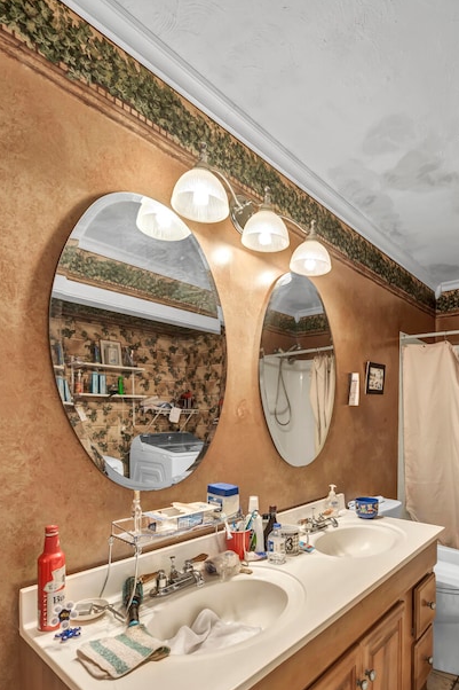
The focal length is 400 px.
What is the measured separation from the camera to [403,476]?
2.73 metres

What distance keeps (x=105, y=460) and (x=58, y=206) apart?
0.69 metres

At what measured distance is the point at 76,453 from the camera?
1.11 meters

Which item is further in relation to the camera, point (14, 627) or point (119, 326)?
point (119, 326)

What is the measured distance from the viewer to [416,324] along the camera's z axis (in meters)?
3.05

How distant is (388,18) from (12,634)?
6.40 feet

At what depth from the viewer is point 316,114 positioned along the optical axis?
1657 mm

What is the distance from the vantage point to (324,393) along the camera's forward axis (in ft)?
6.58

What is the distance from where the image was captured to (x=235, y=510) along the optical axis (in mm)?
1262

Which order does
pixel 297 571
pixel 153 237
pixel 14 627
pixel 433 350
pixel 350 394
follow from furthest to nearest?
1. pixel 433 350
2. pixel 350 394
3. pixel 153 237
4. pixel 297 571
5. pixel 14 627

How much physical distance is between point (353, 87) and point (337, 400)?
132 cm

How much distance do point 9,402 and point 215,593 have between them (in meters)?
0.76

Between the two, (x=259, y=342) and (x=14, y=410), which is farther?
(x=259, y=342)

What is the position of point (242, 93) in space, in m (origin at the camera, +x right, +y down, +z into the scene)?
(0.07, -0.83, 1.60)

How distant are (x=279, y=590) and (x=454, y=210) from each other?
7.08 feet

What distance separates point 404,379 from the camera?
9.29 feet

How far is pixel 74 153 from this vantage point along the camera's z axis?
1.29m

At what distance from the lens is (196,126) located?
5.28 feet

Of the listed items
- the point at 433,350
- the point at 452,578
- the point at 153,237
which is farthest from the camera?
the point at 433,350

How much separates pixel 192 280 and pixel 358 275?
1288 mm

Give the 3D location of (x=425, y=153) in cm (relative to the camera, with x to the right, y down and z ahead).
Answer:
(85, -79, 180)

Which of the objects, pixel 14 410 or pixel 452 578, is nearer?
pixel 14 410

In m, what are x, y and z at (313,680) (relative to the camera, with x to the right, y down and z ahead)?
(0.21, 0.85, 0.84)
